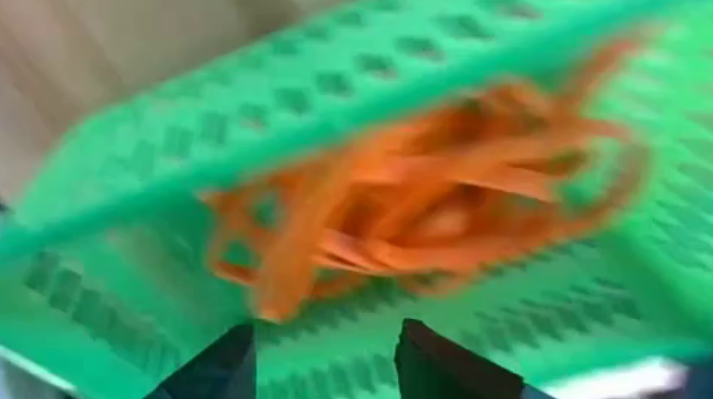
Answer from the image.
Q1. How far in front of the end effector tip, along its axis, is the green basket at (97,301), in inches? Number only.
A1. 0.3

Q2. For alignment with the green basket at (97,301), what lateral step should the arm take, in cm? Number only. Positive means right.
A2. -5.5

